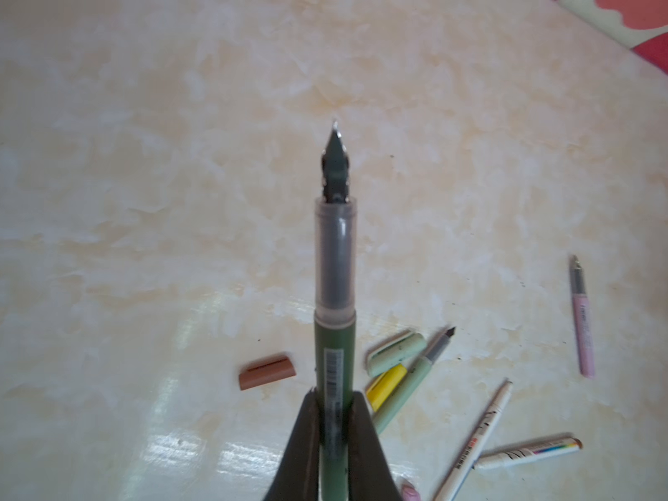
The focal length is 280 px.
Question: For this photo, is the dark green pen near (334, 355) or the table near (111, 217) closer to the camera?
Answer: dark green pen

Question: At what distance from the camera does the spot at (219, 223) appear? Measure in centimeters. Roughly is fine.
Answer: 23

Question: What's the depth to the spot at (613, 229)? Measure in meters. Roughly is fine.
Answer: 0.35

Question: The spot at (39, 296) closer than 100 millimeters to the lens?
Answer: nope

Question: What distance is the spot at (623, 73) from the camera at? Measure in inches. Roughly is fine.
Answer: 15

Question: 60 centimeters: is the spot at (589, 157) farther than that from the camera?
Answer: nope

